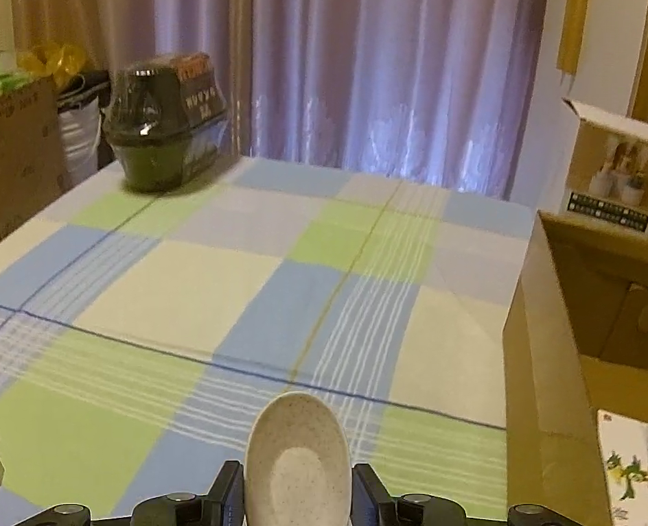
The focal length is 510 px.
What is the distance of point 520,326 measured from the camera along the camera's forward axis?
0.384 m

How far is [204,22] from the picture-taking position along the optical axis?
1.448m

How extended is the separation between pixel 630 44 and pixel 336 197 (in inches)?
20.36

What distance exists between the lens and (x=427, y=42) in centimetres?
142.1

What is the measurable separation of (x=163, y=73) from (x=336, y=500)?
602mm

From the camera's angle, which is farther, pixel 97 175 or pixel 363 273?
pixel 97 175

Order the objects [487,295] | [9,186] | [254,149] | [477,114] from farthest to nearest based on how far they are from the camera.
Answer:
[254,149] > [477,114] > [9,186] > [487,295]

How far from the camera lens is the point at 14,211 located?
47.16 inches

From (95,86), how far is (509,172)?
134.8 cm

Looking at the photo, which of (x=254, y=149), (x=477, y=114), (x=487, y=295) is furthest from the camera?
(x=254, y=149)

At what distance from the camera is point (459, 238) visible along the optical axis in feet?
2.043

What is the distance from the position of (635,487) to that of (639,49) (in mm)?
646

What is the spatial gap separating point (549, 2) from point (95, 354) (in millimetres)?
1358

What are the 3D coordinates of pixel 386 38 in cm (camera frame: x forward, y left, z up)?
(145.5, -19.1, 69.1)

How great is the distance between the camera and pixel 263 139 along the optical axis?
1657 millimetres

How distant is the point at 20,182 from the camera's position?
1215 millimetres

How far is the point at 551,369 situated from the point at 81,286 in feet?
1.437

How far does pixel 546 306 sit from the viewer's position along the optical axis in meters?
0.311

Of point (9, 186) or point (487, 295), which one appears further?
point (9, 186)

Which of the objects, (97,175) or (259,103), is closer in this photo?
(97,175)

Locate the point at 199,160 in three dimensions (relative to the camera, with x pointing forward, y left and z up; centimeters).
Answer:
(71.6, 17.5, 15.1)

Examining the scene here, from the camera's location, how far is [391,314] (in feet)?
1.565

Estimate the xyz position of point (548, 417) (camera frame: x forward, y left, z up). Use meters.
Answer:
(0.254, -0.125, -0.080)
